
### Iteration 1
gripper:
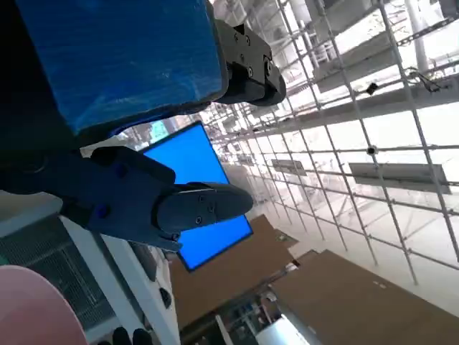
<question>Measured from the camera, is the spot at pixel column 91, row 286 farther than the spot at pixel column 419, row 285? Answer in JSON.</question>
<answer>{"result": false}</answer>
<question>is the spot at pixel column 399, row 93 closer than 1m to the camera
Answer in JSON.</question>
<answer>{"result": false}</answer>
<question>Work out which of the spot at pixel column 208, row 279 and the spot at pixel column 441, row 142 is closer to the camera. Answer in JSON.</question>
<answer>{"result": "spot at pixel column 441, row 142"}</answer>
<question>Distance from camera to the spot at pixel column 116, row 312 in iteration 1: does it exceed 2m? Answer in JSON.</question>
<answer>{"result": false}</answer>
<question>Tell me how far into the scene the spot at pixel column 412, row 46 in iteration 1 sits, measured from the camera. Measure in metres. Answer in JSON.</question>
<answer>{"result_m": 2.38}</answer>

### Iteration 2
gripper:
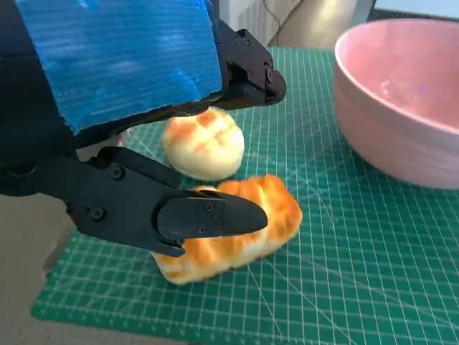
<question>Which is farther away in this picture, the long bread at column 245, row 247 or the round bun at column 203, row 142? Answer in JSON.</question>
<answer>{"result": "round bun"}</answer>
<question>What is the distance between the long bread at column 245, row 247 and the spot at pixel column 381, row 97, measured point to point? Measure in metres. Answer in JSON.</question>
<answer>{"result_m": 0.23}</answer>
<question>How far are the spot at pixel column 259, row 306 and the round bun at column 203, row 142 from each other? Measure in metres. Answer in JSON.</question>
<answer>{"result_m": 0.13}</answer>
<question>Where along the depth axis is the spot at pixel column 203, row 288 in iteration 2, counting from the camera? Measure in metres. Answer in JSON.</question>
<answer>{"result_m": 0.20}</answer>

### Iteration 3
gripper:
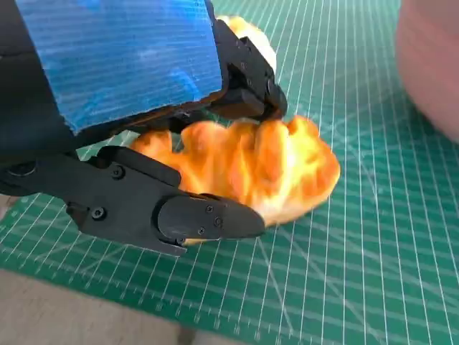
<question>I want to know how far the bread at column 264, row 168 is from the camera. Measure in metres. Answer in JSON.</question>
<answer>{"result_m": 0.14}</answer>
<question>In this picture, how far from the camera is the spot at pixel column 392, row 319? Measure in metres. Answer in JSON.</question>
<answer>{"result_m": 0.13}</answer>
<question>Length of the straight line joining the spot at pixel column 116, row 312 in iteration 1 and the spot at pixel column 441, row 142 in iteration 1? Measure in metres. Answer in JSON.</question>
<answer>{"result_m": 2.84}</answer>

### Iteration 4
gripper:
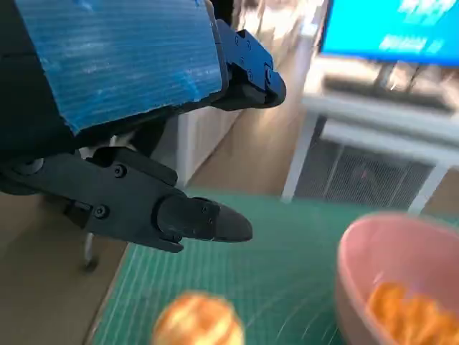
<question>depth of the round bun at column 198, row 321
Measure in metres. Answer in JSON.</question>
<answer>{"result_m": 0.20}</answer>
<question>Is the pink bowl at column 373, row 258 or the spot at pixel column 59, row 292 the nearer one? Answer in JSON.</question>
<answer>{"result": "pink bowl at column 373, row 258"}</answer>
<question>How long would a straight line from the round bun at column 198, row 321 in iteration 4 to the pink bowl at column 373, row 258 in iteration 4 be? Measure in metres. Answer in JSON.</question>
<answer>{"result_m": 0.20}</answer>
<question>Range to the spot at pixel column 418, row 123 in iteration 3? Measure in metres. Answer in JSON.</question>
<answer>{"result_m": 0.22}</answer>
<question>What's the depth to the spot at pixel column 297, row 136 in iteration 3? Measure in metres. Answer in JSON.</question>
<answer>{"result_m": 0.15}</answer>
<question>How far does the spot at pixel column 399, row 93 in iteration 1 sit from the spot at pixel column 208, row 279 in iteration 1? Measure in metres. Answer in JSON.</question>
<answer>{"result_m": 2.70}</answer>
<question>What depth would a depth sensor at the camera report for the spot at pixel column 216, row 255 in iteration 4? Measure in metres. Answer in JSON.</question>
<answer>{"result_m": 0.35}</answer>
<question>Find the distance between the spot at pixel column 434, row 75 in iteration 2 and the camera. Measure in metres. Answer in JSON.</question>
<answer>{"result_m": 0.29}</answer>
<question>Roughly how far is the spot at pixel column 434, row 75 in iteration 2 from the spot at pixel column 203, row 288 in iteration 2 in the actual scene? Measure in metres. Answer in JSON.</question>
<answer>{"result_m": 0.31}</answer>
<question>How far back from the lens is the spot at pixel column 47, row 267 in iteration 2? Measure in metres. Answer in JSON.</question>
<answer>{"result_m": 0.21}</answer>
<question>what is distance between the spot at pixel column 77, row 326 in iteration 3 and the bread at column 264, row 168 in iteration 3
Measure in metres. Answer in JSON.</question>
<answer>{"result_m": 0.11}</answer>
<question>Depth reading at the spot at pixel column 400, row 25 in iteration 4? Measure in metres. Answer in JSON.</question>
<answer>{"result_m": 0.70}</answer>
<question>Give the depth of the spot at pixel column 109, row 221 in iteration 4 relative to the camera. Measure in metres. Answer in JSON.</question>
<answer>{"result_m": 0.08}</answer>
